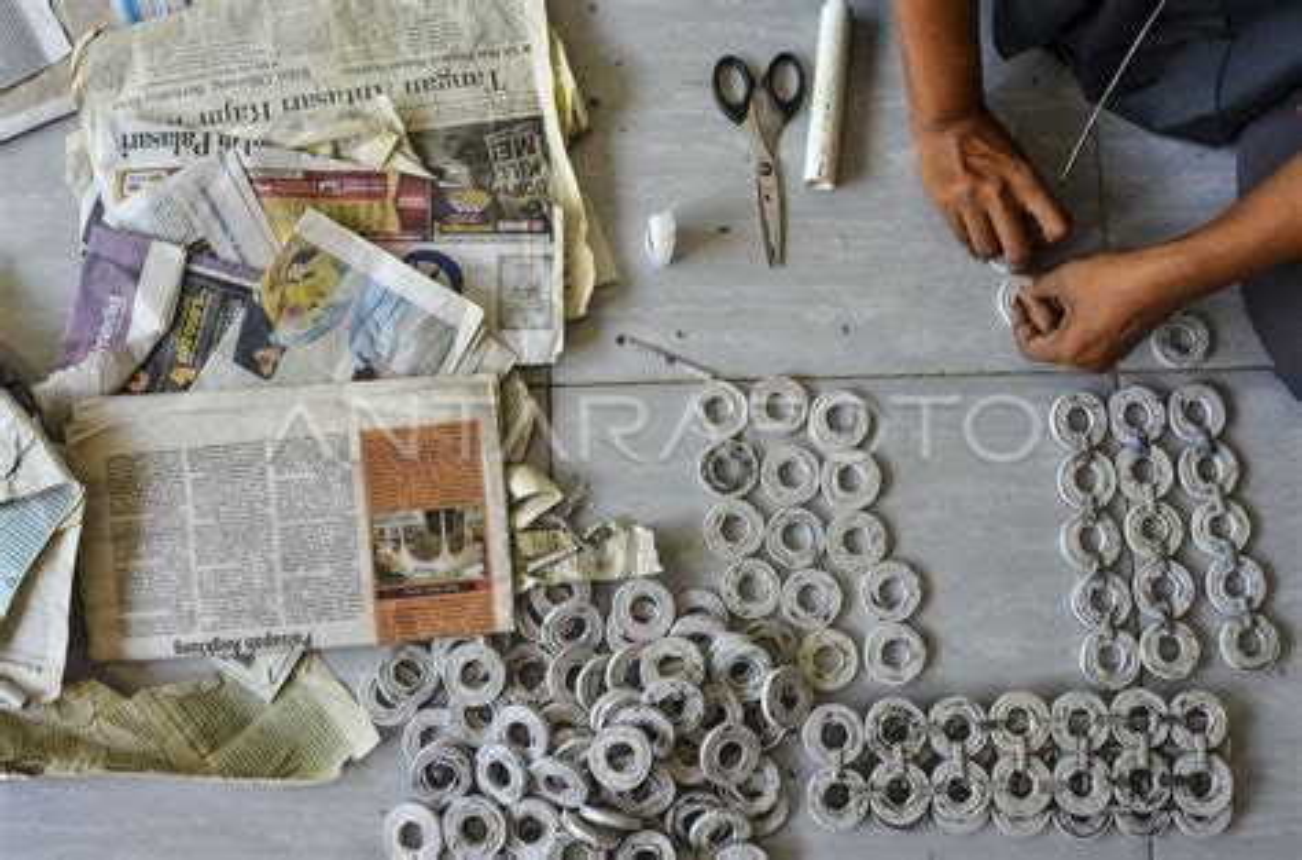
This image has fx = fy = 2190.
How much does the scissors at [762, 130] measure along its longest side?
0.17 metres
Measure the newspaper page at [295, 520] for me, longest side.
0.33 metres
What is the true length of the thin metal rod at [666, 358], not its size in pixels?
0.09 metres
